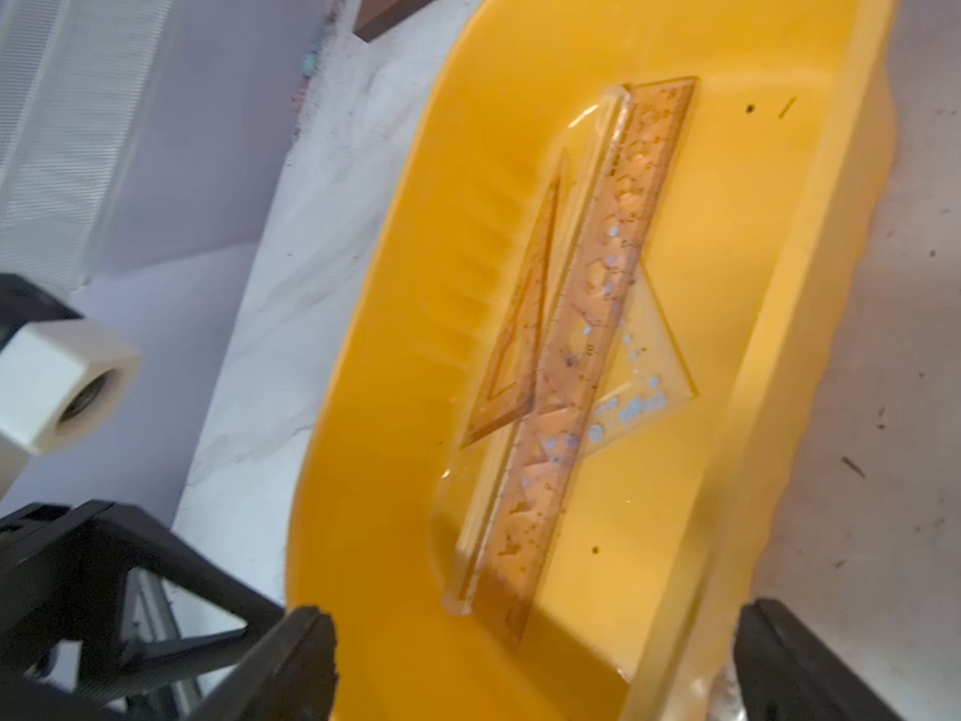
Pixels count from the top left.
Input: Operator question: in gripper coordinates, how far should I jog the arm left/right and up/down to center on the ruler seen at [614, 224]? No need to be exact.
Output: The gripper should go 3 cm to the right and 3 cm up.
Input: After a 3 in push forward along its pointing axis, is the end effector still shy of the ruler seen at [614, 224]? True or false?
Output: True.
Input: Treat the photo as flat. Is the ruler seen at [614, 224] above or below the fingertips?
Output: The ruler seen at [614, 224] appears above the fingertips in the photo.
